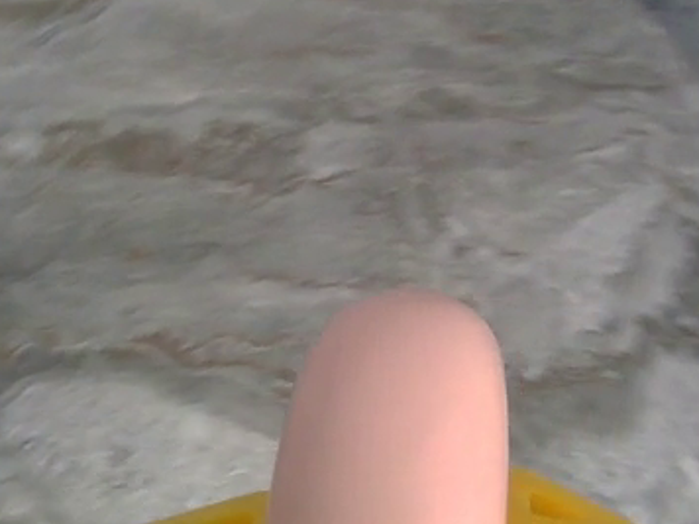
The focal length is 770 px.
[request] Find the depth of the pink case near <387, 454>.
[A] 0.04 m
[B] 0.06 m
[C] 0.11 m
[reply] B
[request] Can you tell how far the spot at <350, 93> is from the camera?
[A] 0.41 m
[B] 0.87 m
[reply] A
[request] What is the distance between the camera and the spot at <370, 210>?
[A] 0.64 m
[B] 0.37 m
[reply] B
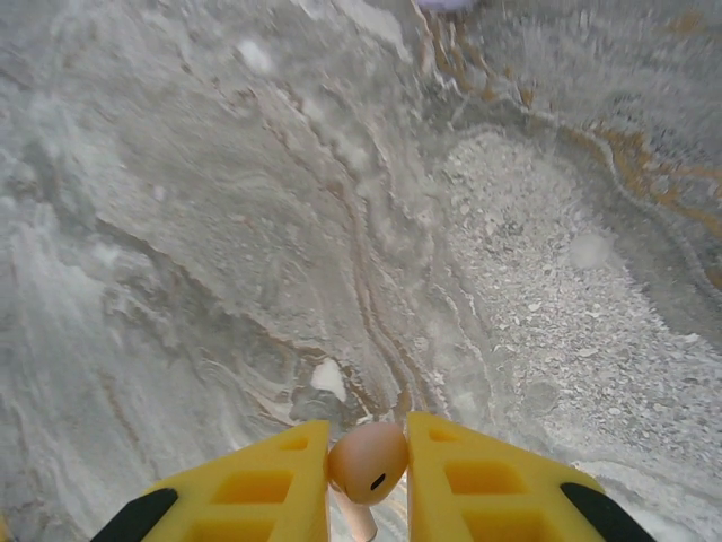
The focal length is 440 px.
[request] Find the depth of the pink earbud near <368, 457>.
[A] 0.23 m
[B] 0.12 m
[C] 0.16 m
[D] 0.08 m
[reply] D
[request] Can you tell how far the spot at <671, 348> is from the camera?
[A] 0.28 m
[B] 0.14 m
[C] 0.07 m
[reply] B
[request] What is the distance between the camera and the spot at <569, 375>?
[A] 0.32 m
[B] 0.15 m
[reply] B
